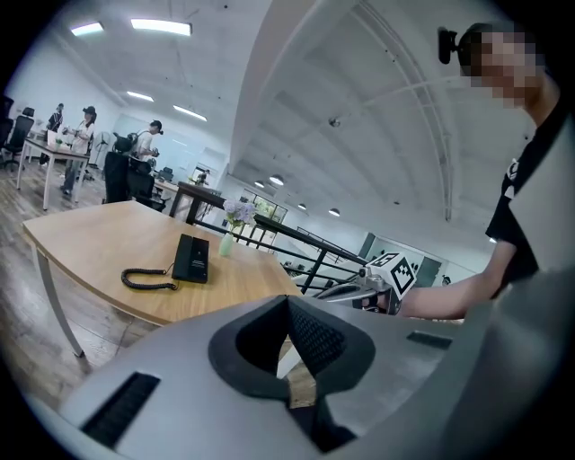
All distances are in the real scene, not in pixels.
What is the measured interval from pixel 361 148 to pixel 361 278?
3.77 metres

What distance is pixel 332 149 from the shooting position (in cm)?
333.8

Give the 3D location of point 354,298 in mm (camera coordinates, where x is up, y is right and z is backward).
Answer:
(-110, 109, -192)

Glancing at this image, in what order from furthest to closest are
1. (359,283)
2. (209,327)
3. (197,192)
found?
1. (197,192)
2. (359,283)
3. (209,327)

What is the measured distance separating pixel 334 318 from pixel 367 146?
386.4cm

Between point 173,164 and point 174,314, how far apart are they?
5.57 metres

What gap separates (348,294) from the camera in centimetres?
21.3

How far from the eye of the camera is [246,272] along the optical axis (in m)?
0.65

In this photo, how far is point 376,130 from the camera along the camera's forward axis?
215.4 centimetres

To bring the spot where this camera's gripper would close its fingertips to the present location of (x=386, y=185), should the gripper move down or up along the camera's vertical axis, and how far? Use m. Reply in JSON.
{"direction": "up", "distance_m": 1.460}

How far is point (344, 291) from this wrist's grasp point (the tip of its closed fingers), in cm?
19.7

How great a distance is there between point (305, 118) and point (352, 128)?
1.13 m

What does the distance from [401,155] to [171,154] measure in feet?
22.44

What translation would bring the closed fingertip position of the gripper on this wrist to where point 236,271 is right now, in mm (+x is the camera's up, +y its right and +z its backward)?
(-142, -245, -494)

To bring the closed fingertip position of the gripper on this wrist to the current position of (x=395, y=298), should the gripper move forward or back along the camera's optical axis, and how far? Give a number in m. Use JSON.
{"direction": "forward", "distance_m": 0.070}

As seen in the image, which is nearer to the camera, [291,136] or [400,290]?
[400,290]

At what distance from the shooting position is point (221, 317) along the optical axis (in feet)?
0.21

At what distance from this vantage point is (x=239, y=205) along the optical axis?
1.998ft

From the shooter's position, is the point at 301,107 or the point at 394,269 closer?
the point at 394,269

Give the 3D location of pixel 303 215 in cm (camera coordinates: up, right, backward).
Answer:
(83.8, 88.9, -736.1)

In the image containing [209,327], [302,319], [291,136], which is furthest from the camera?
[291,136]

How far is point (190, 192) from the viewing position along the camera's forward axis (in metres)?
0.86

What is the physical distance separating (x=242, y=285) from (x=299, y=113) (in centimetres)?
369.4

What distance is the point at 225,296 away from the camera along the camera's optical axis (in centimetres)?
41.3

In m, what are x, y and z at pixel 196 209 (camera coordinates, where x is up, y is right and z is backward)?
(0.158, -0.692, -0.919)

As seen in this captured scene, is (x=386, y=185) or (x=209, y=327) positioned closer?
(x=209, y=327)

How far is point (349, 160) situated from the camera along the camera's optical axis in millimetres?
3426
